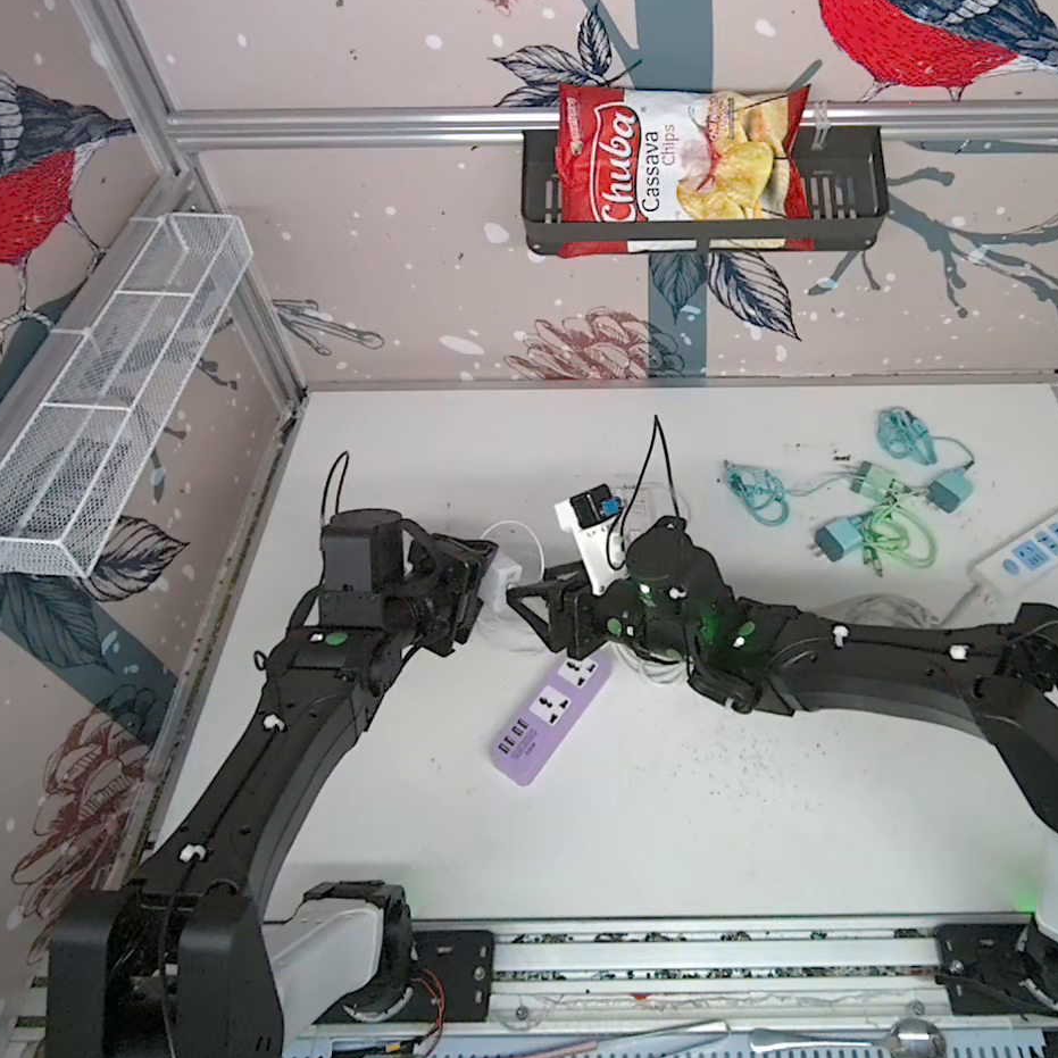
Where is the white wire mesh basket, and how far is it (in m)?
(65, 481), 0.730 m
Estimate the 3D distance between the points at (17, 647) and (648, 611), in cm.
57.9
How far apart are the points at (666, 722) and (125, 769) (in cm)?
58.5
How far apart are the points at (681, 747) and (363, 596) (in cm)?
41.0
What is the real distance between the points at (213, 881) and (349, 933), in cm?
21.9
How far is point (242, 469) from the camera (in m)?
1.188
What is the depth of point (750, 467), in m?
1.109
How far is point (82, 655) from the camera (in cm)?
83.1
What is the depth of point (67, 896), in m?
0.795
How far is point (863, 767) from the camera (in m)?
0.873
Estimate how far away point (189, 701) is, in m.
0.978
